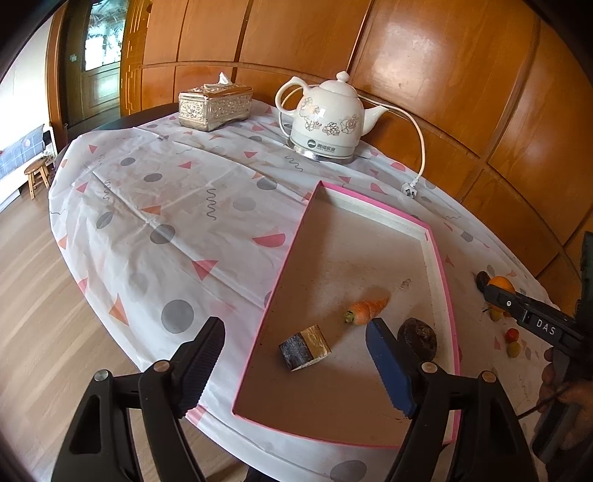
Question: Estimate depth: the tray at 439,267. Use m. Tell me briefly.
Answer: Somewhere near 0.25 m.

Question: So which is further, the spot at pixel 423,277 or the silver tissue box at 215,106? Tell me briefly.
Answer: The silver tissue box at 215,106, by depth.

Question: Of the white kettle at 326,124 and the striped block at 305,347, which sits deeper in the scene? Tell me briefly.
Answer: My answer is the white kettle.

Question: Say how far the dark round fruit at 418,336 is from the white kettle at 326,124. Use m. Tell me briefly.
Answer: Best guess: 0.38 m.

